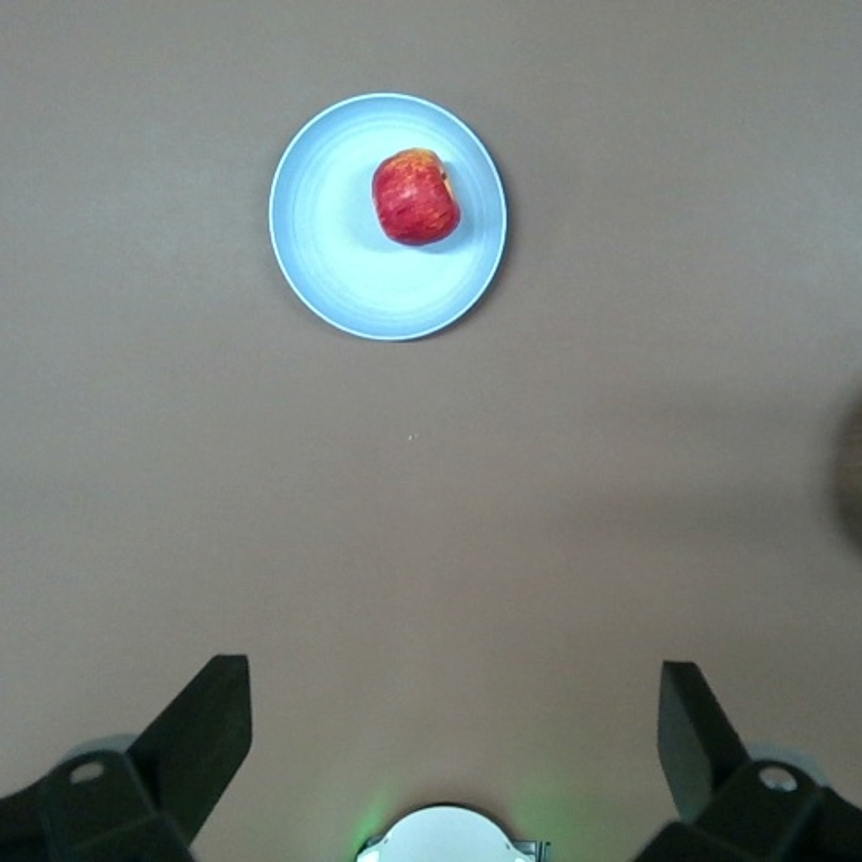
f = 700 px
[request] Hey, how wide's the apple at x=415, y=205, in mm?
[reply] About 60 mm.
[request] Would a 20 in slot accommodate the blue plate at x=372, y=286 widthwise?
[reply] Yes.
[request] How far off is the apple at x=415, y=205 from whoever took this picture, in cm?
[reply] About 52.5 cm.
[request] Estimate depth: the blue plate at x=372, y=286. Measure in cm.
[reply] About 60.7 cm.
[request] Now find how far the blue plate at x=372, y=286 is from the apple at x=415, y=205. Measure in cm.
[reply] About 10.4 cm.
